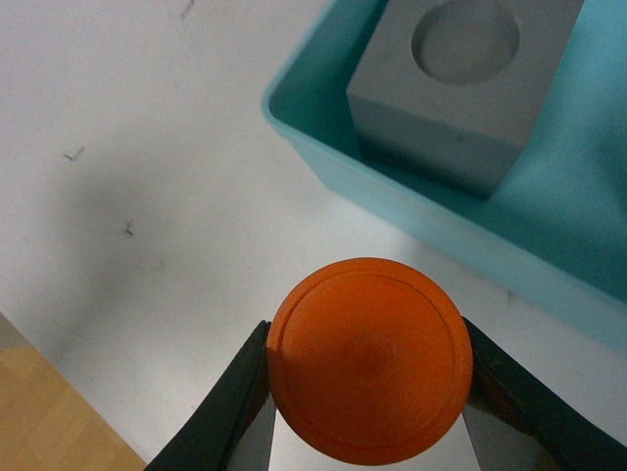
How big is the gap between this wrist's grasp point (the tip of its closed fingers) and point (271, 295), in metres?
0.176

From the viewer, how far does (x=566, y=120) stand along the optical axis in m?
0.255

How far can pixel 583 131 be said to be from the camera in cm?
25.1

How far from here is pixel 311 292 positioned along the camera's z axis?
89 millimetres

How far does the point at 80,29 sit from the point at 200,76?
0.144 meters

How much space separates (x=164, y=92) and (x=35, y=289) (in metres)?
0.193

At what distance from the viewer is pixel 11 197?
0.338 m

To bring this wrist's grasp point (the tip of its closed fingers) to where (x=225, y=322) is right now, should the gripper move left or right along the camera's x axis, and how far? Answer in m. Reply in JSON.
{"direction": "left", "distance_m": 0.070}

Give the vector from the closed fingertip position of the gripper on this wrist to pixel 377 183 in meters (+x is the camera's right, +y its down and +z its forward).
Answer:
(0.020, -0.048, 0.074)

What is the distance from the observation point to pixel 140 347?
0.930 feet

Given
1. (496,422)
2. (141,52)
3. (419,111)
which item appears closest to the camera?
(496,422)

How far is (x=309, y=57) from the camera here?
0.190 meters

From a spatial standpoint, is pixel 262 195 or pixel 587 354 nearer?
pixel 587 354

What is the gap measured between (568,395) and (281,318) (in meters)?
0.222

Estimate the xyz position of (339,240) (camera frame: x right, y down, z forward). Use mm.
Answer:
(17, 0, 270)

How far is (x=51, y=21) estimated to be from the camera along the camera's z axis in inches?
14.73

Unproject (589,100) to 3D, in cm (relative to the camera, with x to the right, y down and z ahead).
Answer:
(18.2, -9.2, 25.5)

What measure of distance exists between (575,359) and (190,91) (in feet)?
1.104

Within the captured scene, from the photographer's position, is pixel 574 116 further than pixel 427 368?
Yes

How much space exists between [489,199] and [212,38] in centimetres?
26.0

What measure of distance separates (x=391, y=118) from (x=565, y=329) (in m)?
0.165

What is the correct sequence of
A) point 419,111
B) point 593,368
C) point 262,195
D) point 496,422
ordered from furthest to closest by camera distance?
point 262,195 > point 593,368 > point 419,111 > point 496,422

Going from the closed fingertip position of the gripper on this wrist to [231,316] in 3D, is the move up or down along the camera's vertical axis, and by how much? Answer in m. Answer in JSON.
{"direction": "down", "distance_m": 0.031}

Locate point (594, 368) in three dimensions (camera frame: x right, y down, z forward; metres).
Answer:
(0.165, 0.075, 0.227)

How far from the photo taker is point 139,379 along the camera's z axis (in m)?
0.278

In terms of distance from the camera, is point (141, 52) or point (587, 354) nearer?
point (587, 354)

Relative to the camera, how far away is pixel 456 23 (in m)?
0.207
